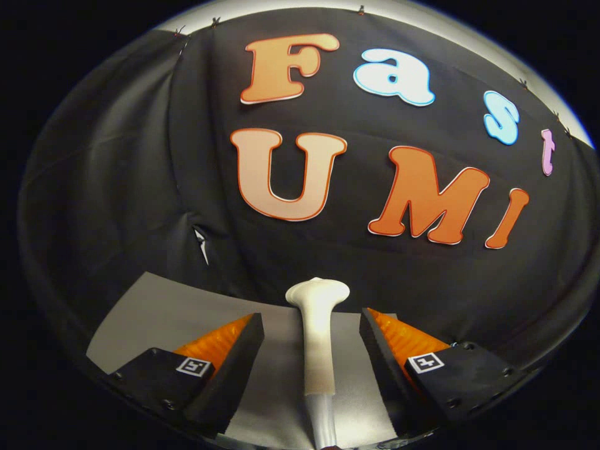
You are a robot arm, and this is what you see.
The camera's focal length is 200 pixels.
Query: How far away does the grey bench seen at column 169, row 312 sit from the point where this was shot? In mm, please. Roughly is fine.
Result: 267 millimetres
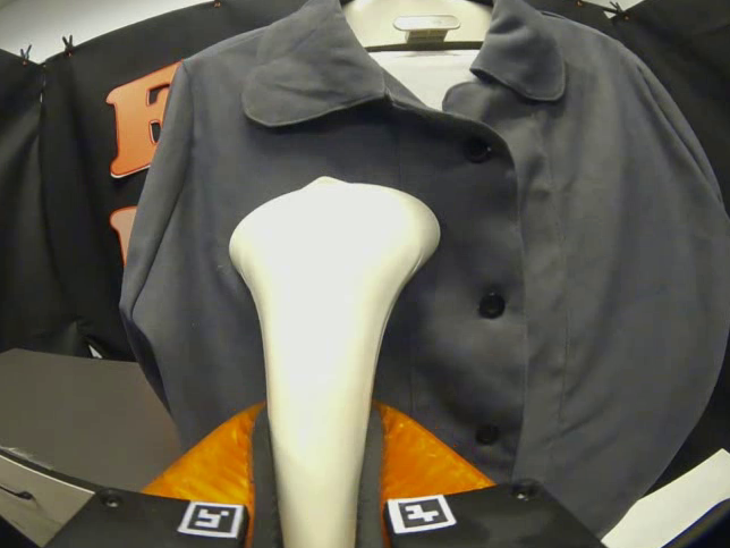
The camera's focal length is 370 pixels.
Query: How far away does the dark buttoned jacket seen at column 580, row 261 sit from the point where this was shot? In mm, please. Roughly is fine.
Result: 211 millimetres
